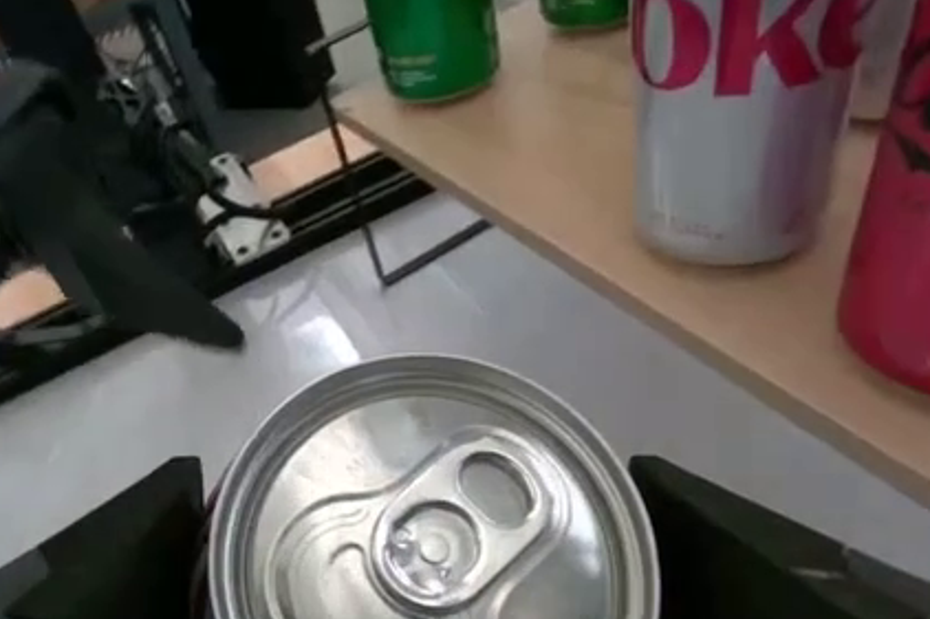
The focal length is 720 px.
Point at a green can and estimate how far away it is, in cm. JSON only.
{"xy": [430, 14], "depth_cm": 35.7}
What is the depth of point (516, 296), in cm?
49.8
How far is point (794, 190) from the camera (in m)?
0.23
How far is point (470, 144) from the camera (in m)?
0.36
